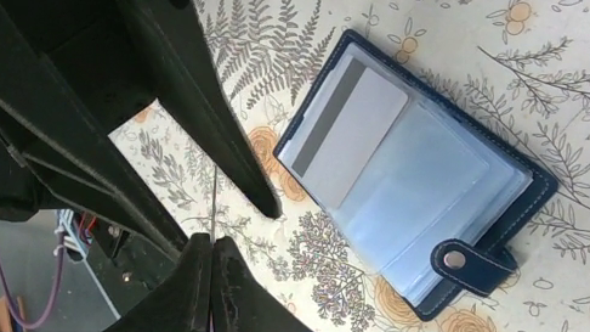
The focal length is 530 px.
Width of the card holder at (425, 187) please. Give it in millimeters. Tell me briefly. A gripper closing on the card holder at (425, 187) needs an opening of about 103 mm.
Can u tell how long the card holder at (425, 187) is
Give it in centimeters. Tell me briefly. Physically, the card holder at (425, 187) is about 16.9 cm in length.
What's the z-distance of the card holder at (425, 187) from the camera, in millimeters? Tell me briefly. The z-distance from the camera to the card holder at (425, 187) is 292 mm.
